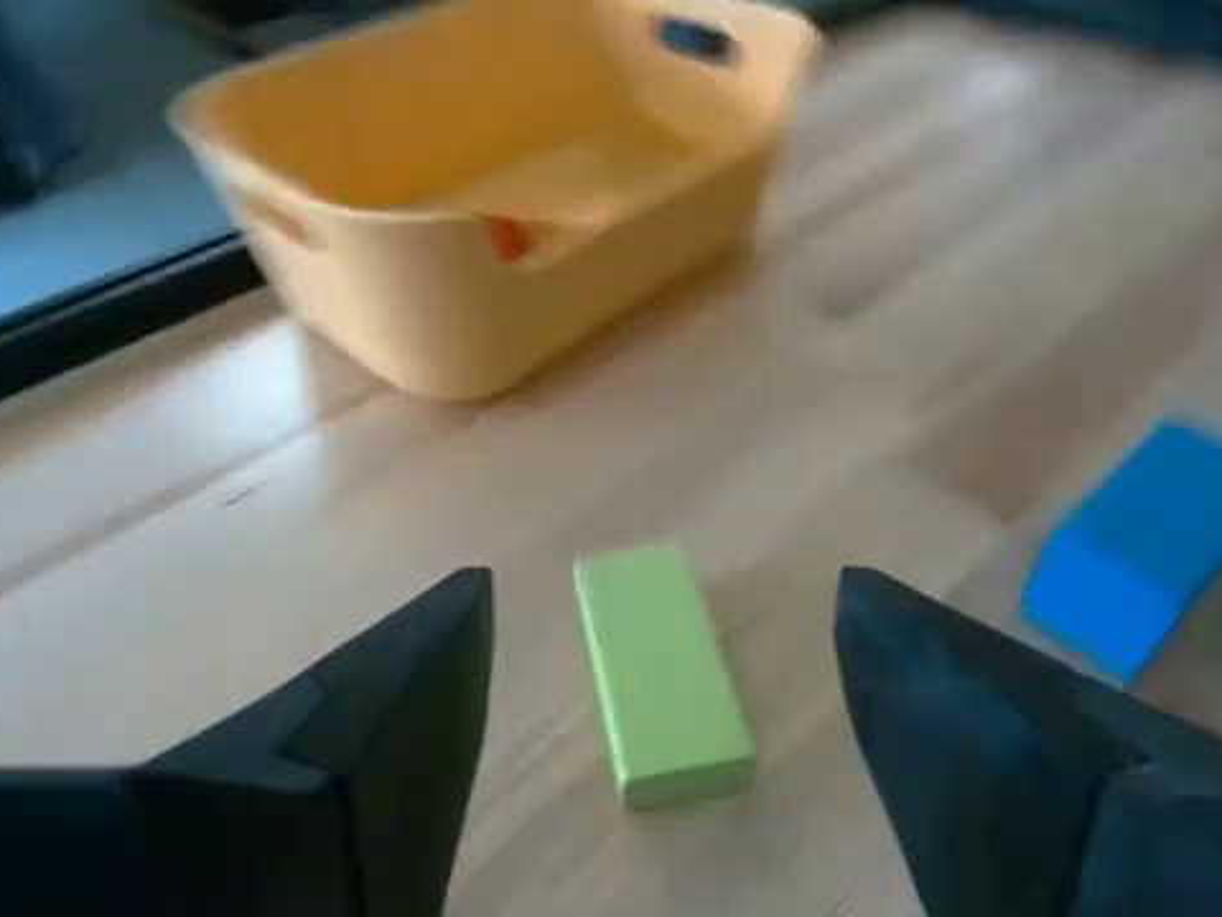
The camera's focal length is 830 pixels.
At its longest, the green block measures roughly 2.5 inches.
The width of the green block is 1.2 inches.
